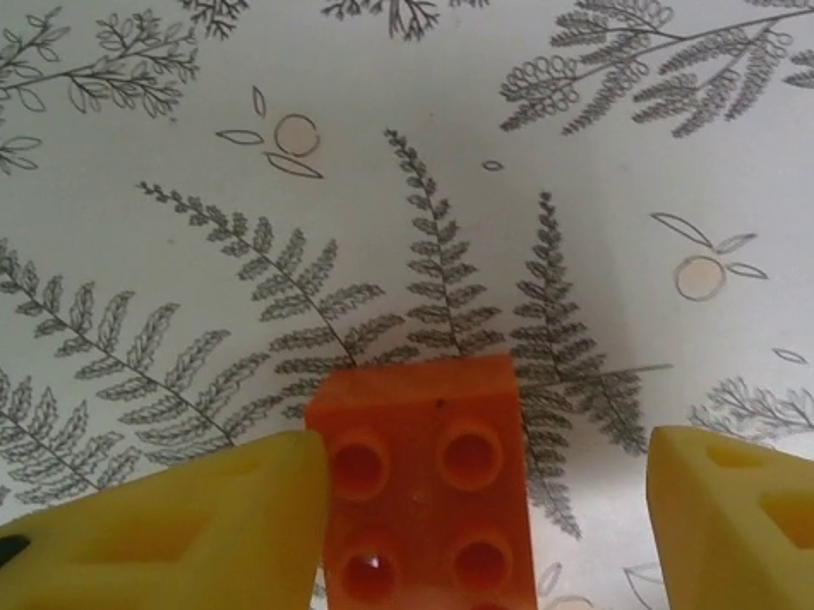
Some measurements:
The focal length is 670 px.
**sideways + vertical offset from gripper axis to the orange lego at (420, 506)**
left 10 mm, down 11 mm

